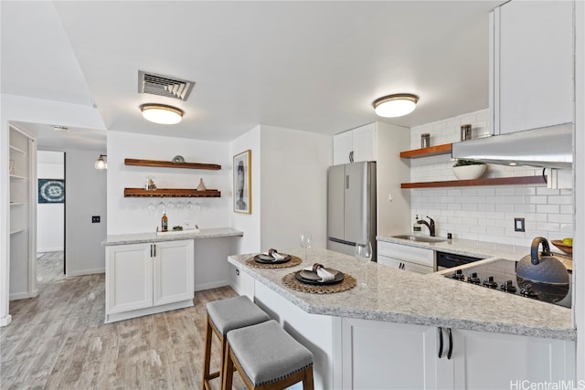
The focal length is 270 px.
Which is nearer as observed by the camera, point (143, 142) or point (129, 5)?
point (129, 5)

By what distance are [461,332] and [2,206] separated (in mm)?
4216

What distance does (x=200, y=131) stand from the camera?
11.9 feet

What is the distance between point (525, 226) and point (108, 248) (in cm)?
425

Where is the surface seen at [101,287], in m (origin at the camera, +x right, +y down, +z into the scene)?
(-2.96, 1.42, 4.16)

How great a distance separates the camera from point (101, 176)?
4.89 metres

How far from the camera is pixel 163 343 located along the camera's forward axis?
257 centimetres

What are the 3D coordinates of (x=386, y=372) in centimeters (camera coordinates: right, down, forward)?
(40, 76, 116)

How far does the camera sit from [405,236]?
129 inches

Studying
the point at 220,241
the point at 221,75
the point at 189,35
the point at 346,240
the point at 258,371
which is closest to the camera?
the point at 258,371

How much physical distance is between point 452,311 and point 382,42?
1.44 m

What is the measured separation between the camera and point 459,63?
1.79m

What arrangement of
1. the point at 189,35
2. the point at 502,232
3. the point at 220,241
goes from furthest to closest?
the point at 220,241 > the point at 502,232 > the point at 189,35

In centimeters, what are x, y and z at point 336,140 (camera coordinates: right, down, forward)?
(62, -77, 377)

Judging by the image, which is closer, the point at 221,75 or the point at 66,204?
the point at 221,75

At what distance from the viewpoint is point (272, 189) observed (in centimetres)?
332

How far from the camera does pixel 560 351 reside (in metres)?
1.03

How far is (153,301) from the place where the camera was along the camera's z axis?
3191 mm

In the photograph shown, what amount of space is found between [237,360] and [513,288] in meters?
1.42

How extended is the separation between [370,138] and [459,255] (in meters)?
1.60

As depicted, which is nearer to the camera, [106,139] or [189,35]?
[189,35]

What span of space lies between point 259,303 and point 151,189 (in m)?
2.47

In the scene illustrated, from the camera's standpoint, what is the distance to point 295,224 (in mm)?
3484
